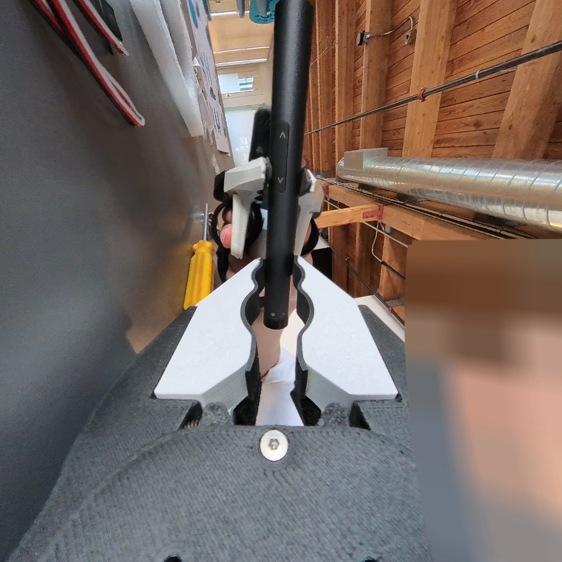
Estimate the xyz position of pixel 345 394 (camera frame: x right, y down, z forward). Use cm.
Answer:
(1.7, 3.0, 6.4)

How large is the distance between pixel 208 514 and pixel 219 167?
50.5 cm

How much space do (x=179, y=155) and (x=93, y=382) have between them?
0.187 m

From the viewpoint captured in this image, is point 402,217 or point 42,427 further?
point 402,217

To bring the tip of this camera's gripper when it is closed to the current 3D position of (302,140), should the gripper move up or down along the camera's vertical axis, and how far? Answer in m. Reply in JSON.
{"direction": "up", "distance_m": 0.053}

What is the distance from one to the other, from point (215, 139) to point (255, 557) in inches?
22.23

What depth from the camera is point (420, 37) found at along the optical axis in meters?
2.381

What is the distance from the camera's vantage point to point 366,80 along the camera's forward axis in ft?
11.391

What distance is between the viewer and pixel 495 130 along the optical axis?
2.088 meters

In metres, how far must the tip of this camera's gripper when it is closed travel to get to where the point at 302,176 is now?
0.052

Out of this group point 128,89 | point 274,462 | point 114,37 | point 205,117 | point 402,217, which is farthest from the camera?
point 402,217

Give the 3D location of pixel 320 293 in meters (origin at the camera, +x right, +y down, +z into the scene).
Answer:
(0.017, 0.005, 0.102)

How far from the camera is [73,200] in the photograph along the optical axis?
0.074 meters

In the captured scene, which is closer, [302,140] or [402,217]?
[302,140]

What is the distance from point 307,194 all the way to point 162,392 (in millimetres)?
110

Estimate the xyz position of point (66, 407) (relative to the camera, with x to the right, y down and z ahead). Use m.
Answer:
(-0.055, 0.032, 0.060)

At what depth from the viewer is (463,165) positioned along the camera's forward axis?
1.782 m

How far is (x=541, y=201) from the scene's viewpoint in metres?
1.276

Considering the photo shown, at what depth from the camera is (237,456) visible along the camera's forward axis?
49 millimetres

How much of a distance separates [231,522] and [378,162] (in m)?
3.439

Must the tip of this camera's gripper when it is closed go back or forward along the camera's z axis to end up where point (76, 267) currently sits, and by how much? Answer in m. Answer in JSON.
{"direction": "back", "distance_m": 0.082}

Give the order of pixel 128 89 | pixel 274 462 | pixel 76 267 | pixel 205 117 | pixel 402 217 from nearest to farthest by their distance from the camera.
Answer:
pixel 274 462 → pixel 76 267 → pixel 128 89 → pixel 205 117 → pixel 402 217

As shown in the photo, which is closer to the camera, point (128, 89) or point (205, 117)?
point (128, 89)

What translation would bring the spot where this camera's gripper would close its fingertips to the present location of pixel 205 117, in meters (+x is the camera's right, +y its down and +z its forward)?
(-0.100, -0.202, 0.160)

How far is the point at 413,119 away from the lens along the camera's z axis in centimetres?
266.9

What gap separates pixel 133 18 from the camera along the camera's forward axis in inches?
5.65

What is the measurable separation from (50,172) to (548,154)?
2815 mm
